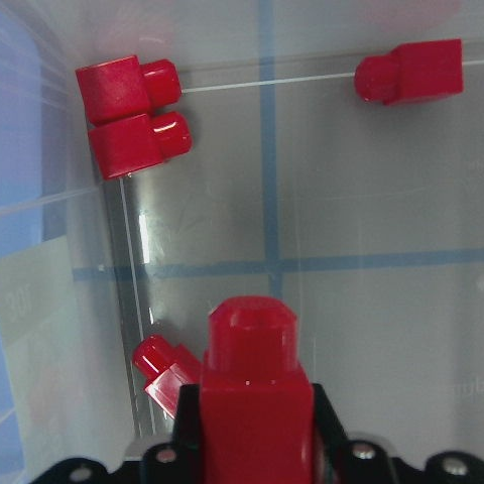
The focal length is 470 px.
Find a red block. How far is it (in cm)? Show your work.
Pixel: (420, 71)
Edges: (406, 44), (411, 101)
Span in pixels = √((411 − 406)² + (101 − 44)²) = 57 px
Physical span ≈ 3.3 cm
Depth = focal length × physical span / span in pixels = 470 × 3.3 / 57 = 27.2 cm
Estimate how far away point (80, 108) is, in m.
0.28
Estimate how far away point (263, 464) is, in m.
0.12
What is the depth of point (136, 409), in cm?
34.0
